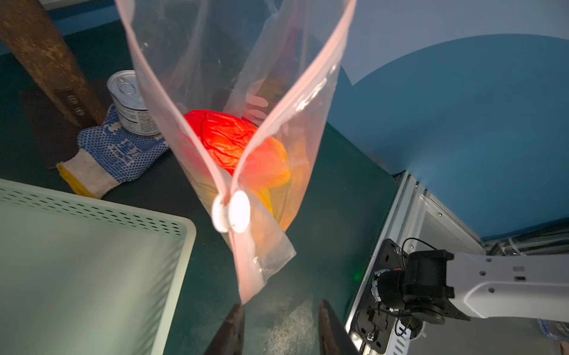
**Placing a thin print of this photo face up on a lightbox and looking down, which side would the tin can at pixel (135, 119) appear on: right or left?**
Left

**Suppose two copies of the blue-dotted glove at pixel (115, 156) slid sideways at the same speed in opposite directions. Which way, right or left, is the one that exits the photo last going?**
Right

**If the camera rolled a half turn around its lens axis, which side of the image would the tin can at pixel (135, 119) be on, left or right?**
Right

**Is the blue-dotted glove at pixel (115, 156) inside a full-height crop that spans from the image's left edge to the gripper?**
Yes

